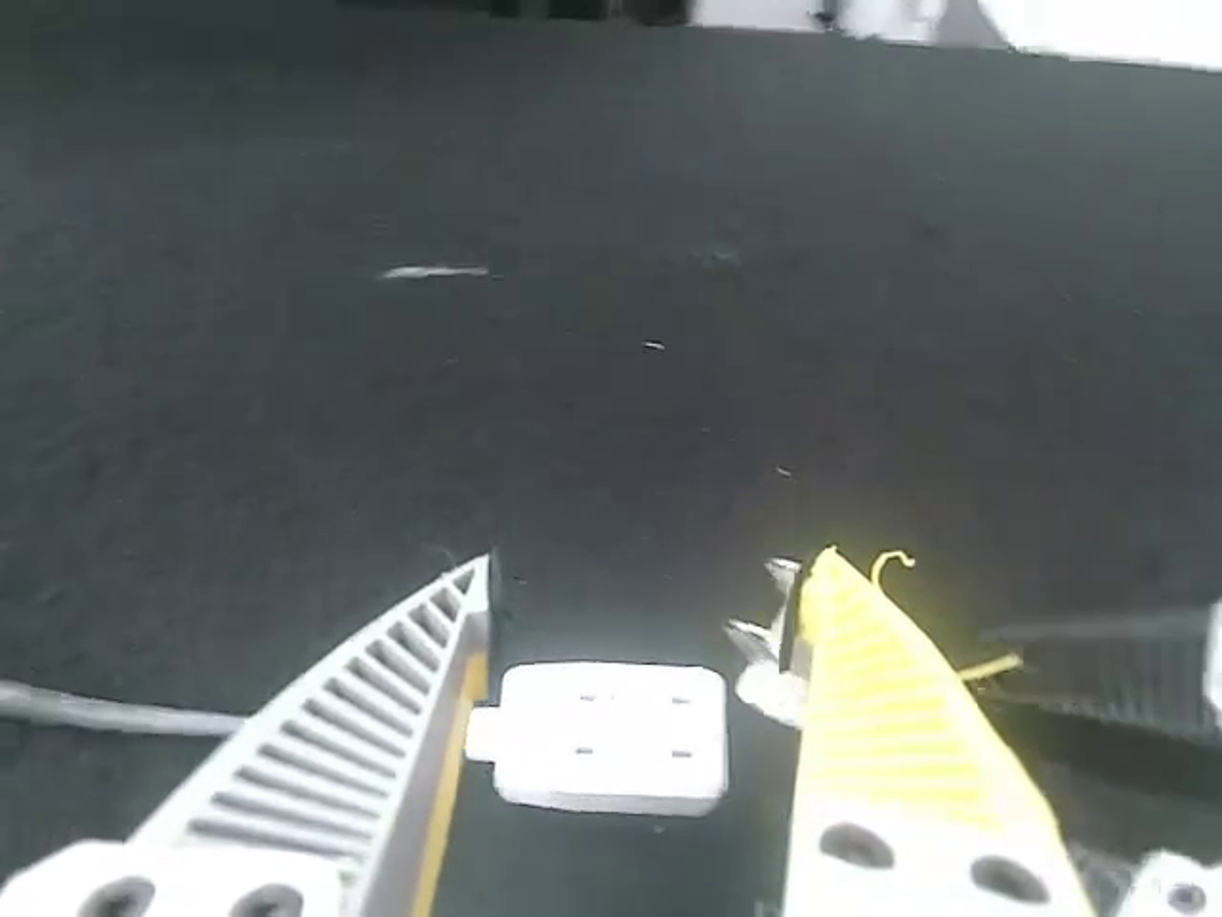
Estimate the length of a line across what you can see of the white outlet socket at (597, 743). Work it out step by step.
Physical span ≈ 3.2 cm
Edges: (595, 812), (600, 661)
Apparent span = √((600 - 595)² + (812 - 661)²) = 151 px
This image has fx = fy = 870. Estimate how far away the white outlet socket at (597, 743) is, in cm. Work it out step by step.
Depth = focal length · physical span / apparent span = 870 · 3.2 / 151 = 18.4 cm
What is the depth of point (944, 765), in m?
0.082
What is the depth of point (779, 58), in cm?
45.1
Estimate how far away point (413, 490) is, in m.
0.260
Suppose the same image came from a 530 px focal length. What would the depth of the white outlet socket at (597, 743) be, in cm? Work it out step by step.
Depth = focal length · physical span / apparent span = 530 · 3.2 / 151 = 11.2 cm
